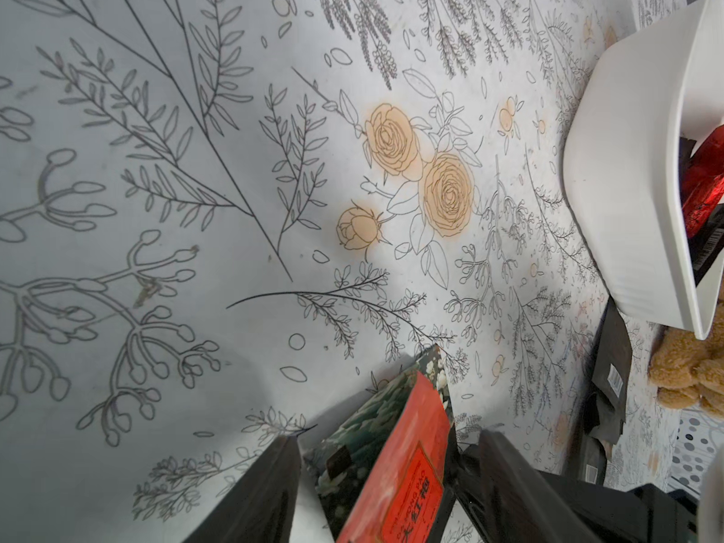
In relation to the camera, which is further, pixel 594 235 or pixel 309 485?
pixel 594 235

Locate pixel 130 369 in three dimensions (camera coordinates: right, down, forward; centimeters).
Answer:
(-6.4, 2.6, 8.9)

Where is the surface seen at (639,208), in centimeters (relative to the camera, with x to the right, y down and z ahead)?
(17.7, -3.8, 18.3)

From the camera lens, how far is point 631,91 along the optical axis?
176 millimetres

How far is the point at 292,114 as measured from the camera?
109 mm

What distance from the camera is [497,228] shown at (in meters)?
0.177

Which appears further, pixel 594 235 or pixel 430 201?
pixel 594 235

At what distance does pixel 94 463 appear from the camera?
86mm

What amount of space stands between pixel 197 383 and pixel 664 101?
9.99 inches

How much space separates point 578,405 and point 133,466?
0.317 meters

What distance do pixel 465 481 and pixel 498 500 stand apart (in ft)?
0.300

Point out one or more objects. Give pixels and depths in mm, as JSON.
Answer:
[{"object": "red tea bag", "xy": [410, 470], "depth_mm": 123}]

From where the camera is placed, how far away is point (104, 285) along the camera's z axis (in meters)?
0.085

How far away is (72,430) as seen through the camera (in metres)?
0.084

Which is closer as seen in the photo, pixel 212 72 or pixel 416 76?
pixel 212 72

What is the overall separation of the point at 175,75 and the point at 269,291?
64mm

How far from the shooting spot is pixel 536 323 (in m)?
0.209

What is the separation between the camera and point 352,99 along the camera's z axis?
121 mm
